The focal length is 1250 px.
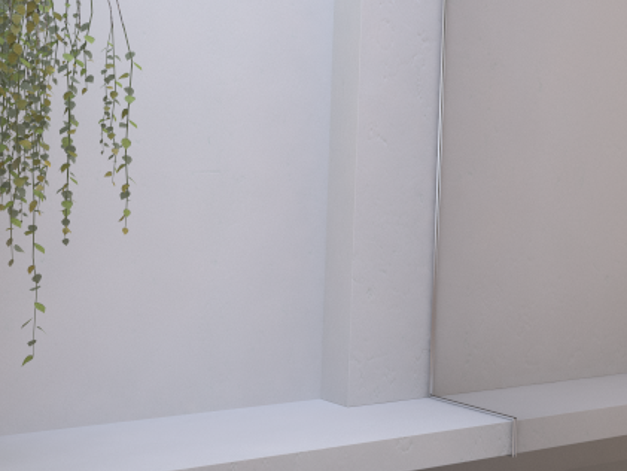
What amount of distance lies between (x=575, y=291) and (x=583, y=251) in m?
0.12

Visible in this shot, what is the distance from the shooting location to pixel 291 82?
4.23 m

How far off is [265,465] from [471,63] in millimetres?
1402

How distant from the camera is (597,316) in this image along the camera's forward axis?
348cm

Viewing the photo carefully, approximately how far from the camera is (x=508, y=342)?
3.88m

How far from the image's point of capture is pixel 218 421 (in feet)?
13.2

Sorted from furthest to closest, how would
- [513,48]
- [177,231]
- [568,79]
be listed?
[177,231] > [513,48] > [568,79]

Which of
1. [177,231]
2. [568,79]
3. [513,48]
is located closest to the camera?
[568,79]

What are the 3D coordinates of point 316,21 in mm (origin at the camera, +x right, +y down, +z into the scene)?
(5, -691, 4256)

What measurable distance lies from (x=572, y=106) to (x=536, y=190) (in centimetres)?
29

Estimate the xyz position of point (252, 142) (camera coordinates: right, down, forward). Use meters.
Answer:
(-0.18, -0.29, 4.19)

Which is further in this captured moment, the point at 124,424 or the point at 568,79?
the point at 124,424

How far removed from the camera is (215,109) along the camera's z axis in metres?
4.14

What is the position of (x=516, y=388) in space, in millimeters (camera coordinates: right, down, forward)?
(607, 469, 3844)

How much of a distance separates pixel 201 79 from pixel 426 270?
0.92m

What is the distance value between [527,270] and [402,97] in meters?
0.77

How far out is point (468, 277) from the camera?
161 inches

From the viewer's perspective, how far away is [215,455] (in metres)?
3.57

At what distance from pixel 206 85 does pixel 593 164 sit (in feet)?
4.14

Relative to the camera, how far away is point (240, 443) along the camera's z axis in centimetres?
370

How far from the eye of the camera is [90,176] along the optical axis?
4.00m

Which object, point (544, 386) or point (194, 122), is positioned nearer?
point (544, 386)

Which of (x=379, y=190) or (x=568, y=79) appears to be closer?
(x=568, y=79)
